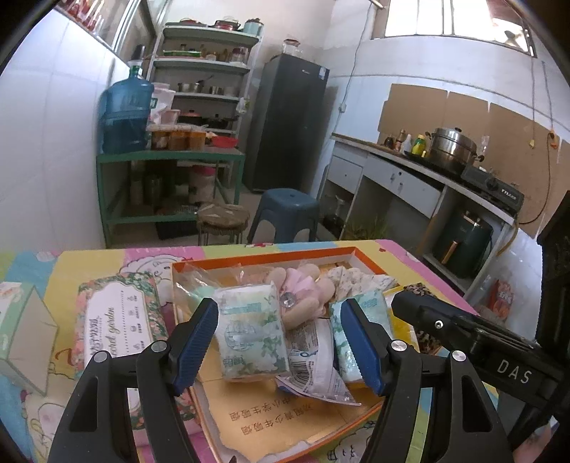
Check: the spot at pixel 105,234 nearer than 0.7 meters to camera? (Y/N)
N
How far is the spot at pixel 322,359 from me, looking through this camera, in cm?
It's roughly 16.2 centimeters from the lens.
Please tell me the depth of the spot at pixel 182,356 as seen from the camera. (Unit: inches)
Estimated at 2.8 inches.
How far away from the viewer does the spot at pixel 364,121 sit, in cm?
Roughly 168.3 centimeters.
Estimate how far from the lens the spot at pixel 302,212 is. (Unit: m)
Maybe 1.074 meters.
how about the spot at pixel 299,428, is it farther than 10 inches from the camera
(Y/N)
N
